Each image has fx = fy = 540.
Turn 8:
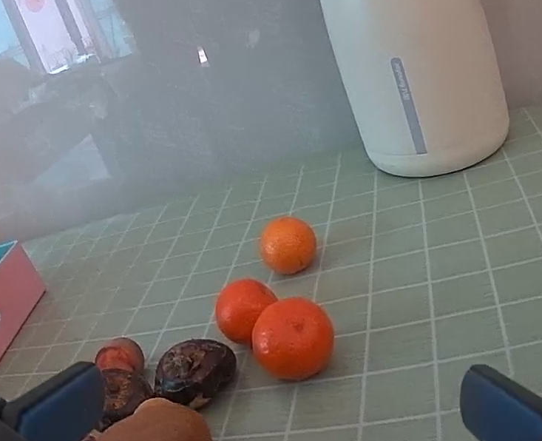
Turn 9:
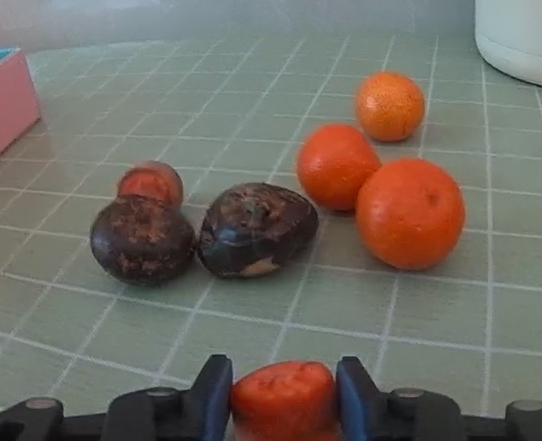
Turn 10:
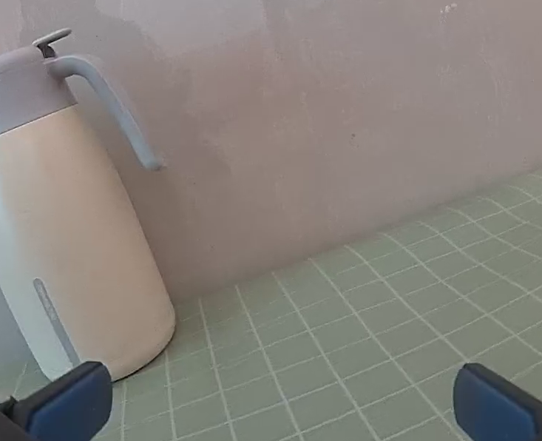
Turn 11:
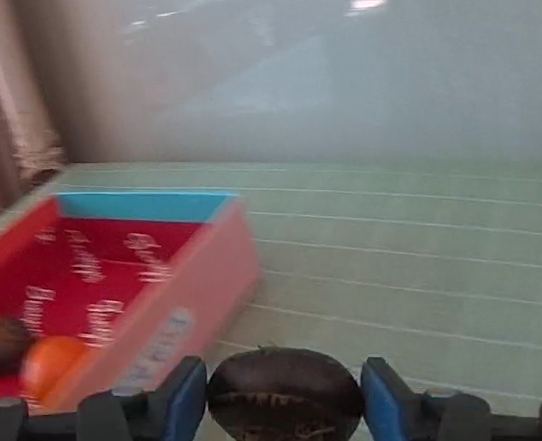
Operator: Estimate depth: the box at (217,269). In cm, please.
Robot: Approx. 30.4 centimeters
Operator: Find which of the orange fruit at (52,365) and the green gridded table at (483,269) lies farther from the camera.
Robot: The green gridded table
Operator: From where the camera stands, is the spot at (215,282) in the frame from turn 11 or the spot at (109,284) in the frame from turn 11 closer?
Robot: The spot at (215,282) in the frame from turn 11
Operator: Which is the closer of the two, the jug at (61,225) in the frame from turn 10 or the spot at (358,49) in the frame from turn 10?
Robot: The jug at (61,225) in the frame from turn 10
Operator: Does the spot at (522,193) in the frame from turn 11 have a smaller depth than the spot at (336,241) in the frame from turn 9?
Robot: No
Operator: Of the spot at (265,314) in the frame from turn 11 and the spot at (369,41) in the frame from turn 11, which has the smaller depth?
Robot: The spot at (265,314) in the frame from turn 11
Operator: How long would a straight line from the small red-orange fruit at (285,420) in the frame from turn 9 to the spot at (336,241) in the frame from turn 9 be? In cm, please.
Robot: Approx. 12.6 centimeters
